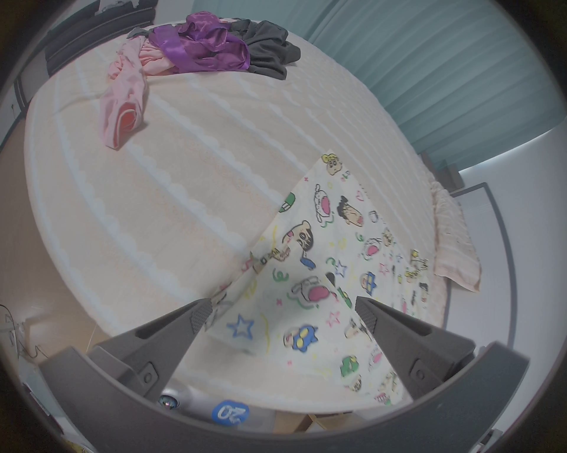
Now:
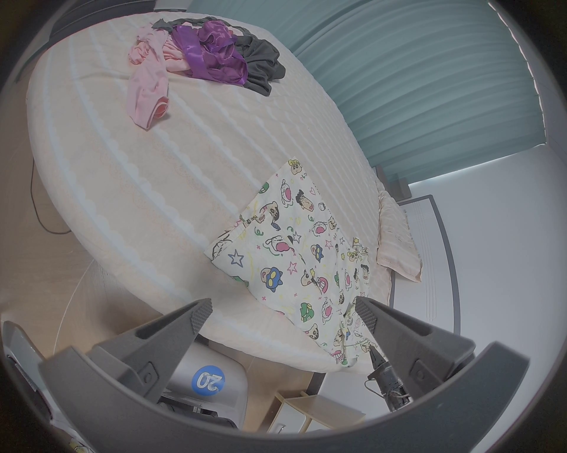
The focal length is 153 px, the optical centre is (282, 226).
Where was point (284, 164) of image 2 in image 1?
[316, 161]
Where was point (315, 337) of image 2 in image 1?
[357, 389]
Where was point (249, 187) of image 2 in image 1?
[264, 204]
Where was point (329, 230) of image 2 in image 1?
[384, 248]
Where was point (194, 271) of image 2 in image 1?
hidden
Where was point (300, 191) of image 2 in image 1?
[343, 198]
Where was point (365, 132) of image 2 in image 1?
[401, 117]
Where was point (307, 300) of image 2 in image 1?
[351, 353]
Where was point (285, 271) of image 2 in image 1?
[322, 325]
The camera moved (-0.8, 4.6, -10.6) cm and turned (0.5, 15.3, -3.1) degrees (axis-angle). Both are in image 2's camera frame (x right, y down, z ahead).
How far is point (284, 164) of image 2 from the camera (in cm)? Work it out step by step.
Match in image 1: (316, 161)
Lens distortion: small
Without the rotation = (316, 161) rotated by (-0.5, -15.3, 3.1) degrees = (278, 165)
Parallax in x = 278 - 284 = -6 px, too small to triangulate
Depth ~ 37.0 cm
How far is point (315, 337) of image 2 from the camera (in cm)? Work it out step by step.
Match in image 1: (357, 389)
Lens distortion: too large to triangulate
Depth ~ 30.2 cm
